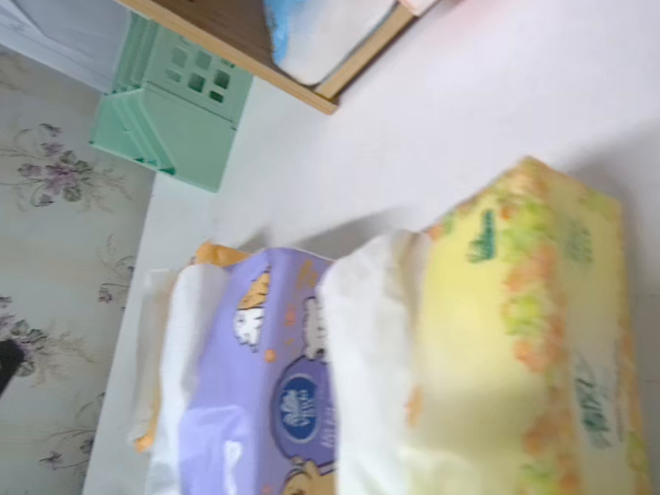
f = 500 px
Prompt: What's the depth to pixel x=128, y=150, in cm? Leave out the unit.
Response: 71.2

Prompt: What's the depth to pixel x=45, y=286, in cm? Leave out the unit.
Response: 76.1

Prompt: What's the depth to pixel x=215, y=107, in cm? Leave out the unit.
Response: 52.5

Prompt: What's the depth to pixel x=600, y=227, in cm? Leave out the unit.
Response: 13.9

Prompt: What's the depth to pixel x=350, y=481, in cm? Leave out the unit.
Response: 15.2

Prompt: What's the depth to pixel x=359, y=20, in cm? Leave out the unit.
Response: 28.8

